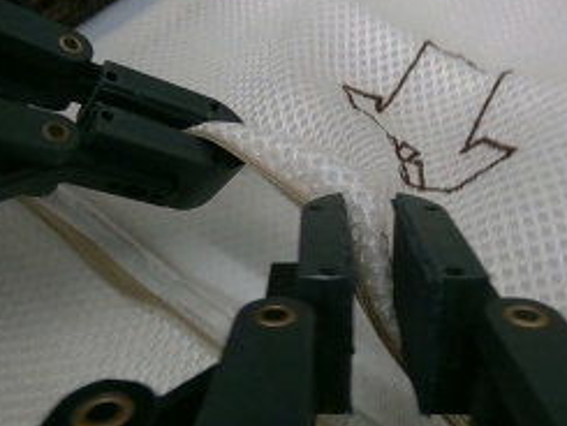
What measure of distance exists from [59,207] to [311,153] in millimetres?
102

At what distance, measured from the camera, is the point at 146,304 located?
5.92 inches

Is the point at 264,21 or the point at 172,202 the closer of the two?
the point at 172,202

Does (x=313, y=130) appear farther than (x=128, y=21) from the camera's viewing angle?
No

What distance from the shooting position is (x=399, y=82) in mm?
175

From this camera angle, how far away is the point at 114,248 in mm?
162

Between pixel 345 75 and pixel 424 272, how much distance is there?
0.12 metres

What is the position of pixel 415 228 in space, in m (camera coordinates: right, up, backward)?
(0.023, -0.003, -0.086)

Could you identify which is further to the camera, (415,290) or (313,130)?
(313,130)

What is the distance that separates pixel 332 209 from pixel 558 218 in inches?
3.26

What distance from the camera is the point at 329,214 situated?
0.297ft

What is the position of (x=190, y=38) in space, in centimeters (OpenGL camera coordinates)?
(-3.8, 7.3, -21.3)

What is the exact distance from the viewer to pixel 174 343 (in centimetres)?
13.1

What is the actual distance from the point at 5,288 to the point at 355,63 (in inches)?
5.42

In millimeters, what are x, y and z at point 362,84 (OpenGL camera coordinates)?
(29, 46, -179)

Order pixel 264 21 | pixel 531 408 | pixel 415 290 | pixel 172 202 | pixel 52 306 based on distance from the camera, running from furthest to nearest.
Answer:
pixel 264 21, pixel 52 306, pixel 172 202, pixel 415 290, pixel 531 408

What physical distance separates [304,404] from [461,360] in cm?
3.1

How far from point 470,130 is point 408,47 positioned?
4.2 cm

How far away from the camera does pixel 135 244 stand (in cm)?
16.1

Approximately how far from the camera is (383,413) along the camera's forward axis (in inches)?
3.94

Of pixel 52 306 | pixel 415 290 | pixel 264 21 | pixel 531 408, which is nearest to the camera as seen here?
pixel 531 408

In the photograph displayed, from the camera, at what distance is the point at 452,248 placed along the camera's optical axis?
0.08 meters

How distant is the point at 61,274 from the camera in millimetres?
161
